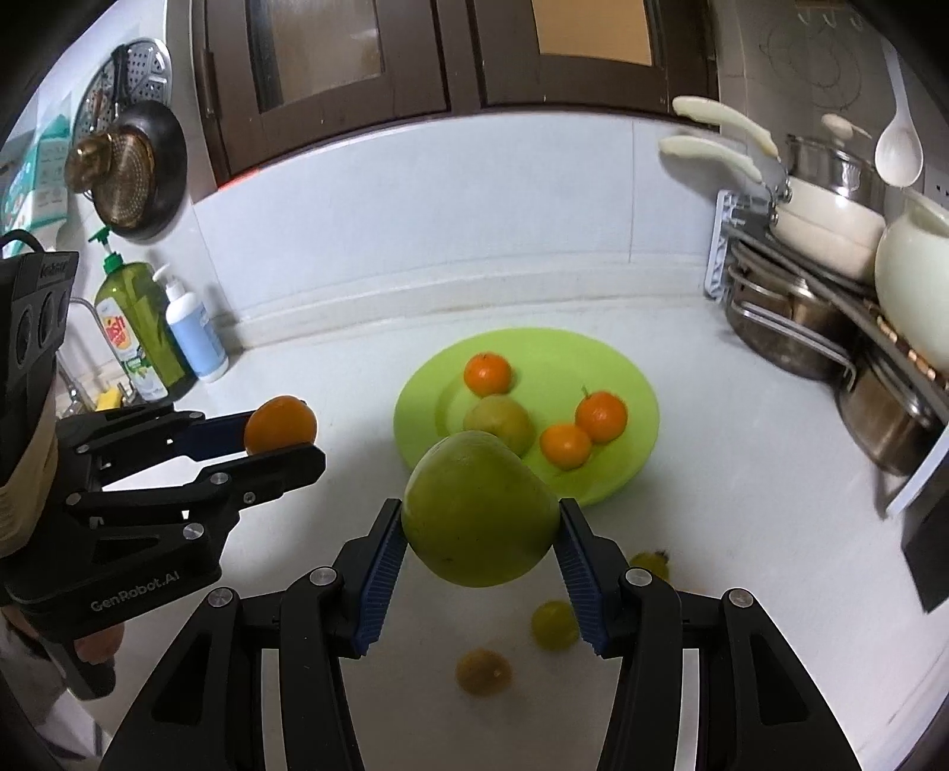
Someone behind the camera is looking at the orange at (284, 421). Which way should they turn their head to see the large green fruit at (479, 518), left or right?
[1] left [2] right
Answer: 2
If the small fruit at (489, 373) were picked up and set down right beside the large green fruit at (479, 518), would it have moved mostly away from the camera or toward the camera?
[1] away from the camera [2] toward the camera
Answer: 2
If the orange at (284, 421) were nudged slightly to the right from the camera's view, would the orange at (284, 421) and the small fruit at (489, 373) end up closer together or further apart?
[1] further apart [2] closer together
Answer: 2
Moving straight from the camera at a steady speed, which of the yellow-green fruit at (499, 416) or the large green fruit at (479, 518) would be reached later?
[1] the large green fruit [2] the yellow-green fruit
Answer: 2
